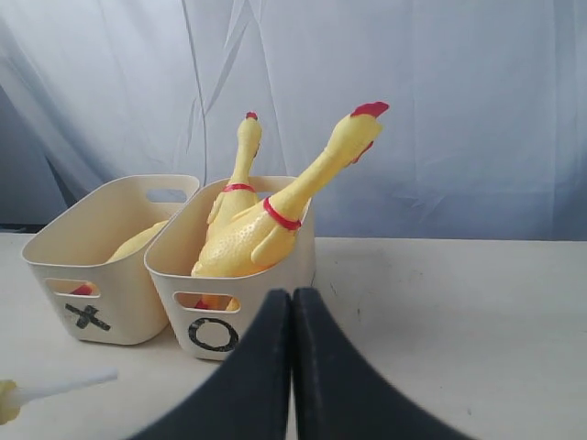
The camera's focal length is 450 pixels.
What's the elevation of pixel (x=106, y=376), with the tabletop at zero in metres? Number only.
0.000
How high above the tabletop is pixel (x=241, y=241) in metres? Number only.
0.174
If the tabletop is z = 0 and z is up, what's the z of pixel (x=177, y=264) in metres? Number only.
0.096
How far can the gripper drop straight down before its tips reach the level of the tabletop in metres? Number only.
0.346
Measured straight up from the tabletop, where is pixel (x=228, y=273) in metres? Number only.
0.145
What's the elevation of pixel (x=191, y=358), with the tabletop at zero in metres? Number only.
0.000
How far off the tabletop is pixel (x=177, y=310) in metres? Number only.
0.091
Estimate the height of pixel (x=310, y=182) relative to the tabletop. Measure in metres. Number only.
0.225
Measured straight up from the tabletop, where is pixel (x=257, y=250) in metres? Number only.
0.166
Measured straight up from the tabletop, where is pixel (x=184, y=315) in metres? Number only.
0.084
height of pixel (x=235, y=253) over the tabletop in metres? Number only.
0.164
